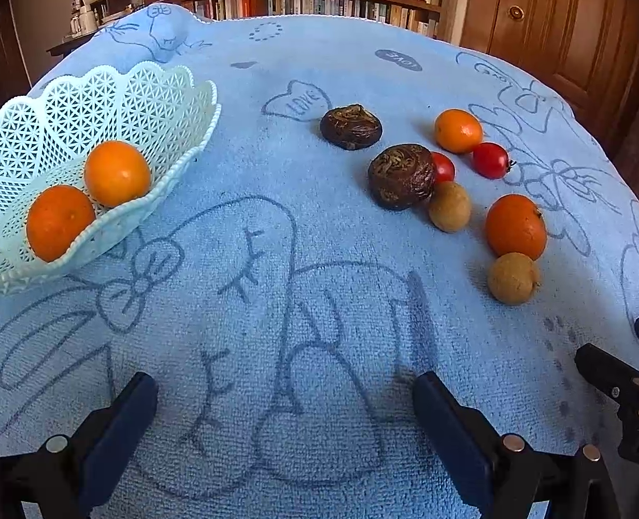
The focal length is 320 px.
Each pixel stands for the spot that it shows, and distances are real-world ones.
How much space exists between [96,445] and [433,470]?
0.351ft

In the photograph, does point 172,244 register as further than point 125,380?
Yes

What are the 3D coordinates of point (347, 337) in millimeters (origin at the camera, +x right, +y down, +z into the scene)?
(11, 30, 121)

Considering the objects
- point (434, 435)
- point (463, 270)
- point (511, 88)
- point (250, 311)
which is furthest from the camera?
point (511, 88)

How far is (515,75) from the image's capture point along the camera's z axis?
0.43 meters

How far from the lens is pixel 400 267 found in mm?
150

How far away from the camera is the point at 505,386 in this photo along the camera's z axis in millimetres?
113

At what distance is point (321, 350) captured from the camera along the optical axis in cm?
11.6

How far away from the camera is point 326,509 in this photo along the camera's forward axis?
0.261 feet

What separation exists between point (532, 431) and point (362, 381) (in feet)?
0.27

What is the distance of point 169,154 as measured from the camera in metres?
0.17

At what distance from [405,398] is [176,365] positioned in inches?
3.39

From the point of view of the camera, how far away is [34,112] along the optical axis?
157 mm

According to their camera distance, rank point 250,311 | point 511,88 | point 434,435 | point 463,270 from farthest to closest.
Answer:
point 511,88
point 463,270
point 250,311
point 434,435

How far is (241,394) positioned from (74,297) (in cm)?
9.2

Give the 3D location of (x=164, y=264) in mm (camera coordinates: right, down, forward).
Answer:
(-70, 1, 134)

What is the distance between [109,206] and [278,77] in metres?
0.22

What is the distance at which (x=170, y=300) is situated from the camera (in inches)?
4.80

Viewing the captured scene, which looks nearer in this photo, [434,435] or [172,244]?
[434,435]

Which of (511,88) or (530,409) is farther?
(511,88)

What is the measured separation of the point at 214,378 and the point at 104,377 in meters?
0.05

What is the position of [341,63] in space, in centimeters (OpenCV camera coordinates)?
(3.3, -23.4, 32.8)

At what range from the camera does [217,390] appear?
0.10m
